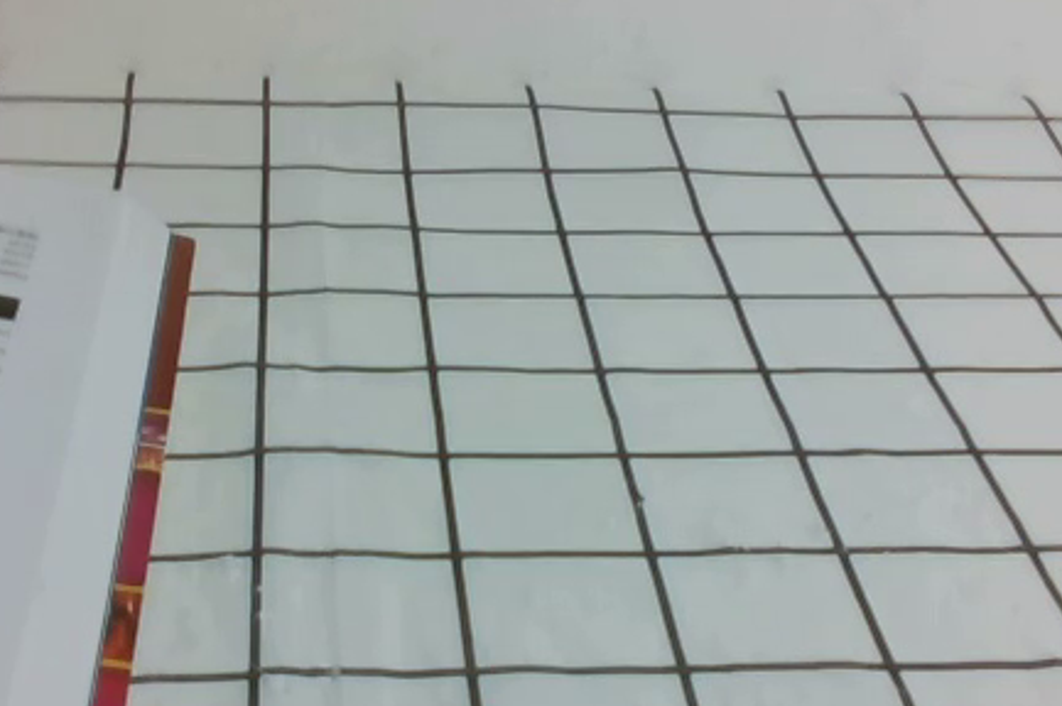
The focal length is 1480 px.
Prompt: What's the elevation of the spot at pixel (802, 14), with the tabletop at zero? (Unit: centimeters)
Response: 3.2

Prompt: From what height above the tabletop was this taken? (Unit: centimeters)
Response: 24.3

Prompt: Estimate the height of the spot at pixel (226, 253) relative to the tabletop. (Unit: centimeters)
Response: 0.0

